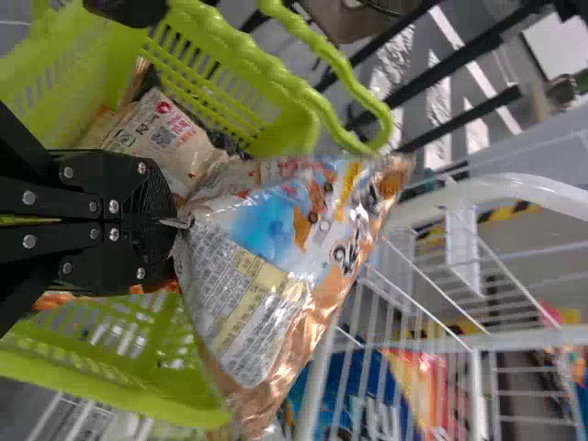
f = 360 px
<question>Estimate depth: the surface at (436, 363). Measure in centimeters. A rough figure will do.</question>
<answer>41 cm</answer>
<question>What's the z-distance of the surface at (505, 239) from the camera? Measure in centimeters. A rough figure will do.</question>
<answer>181 cm</answer>
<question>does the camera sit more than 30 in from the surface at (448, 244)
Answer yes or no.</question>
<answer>yes</answer>
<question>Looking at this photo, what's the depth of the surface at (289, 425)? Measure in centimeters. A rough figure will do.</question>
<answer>41 cm</answer>
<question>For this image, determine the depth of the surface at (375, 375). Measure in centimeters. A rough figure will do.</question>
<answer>39 cm</answer>
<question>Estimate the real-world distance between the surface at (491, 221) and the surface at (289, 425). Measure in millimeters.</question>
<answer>1848 mm</answer>
